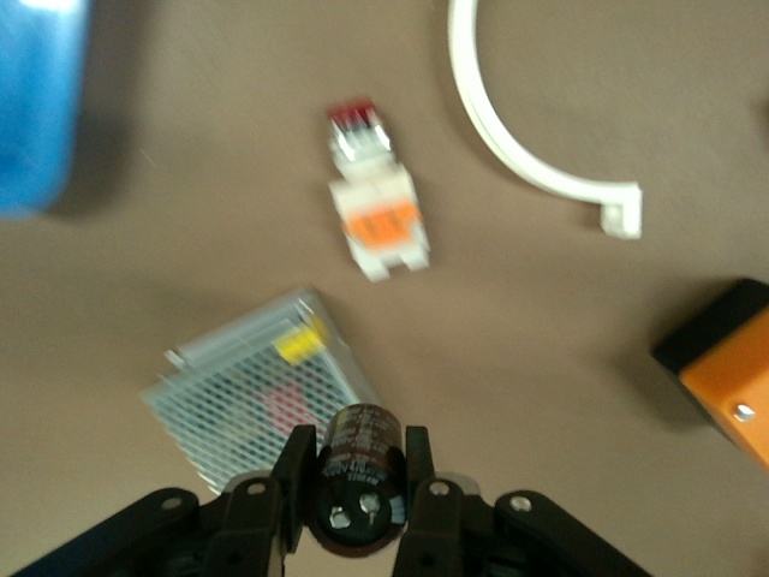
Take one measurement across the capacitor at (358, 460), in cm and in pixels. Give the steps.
Actual size ≈ 4.7 cm
Edge pixels: (358, 404), (358, 548)
Apparent size = 548 − 404 = 144 px
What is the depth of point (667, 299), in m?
0.266
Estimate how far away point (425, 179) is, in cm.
24.2
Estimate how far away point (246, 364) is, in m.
0.231
